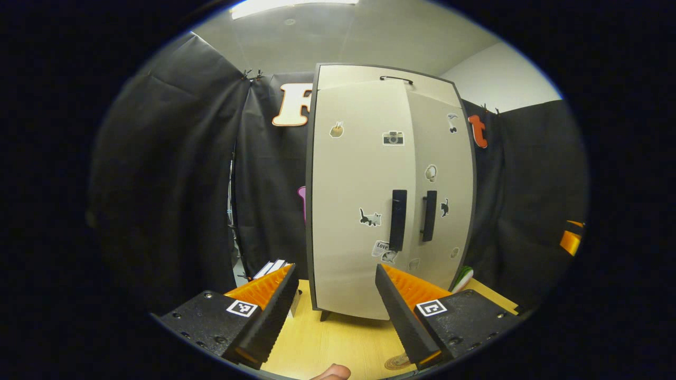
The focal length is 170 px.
<question>Is the pale cabinet at pixel (388,195) in front of pixel (306,76), as seen from the camera? (Y/N)</question>
<answer>Y</answer>
<question>What's the 3D distance pixel (474,245) to the pale cabinet at pixel (388,195)? A rough figure will do.</question>
<answer>91 centimetres</answer>
<question>Relative to the camera, is pixel (262,235) nearer than pixel (368,211)? (Y/N)</question>
<answer>N</answer>
<question>Which lies at a shorter distance from the camera: pixel (468,138) or pixel (474,245)?</question>
<answer>pixel (468,138)</answer>
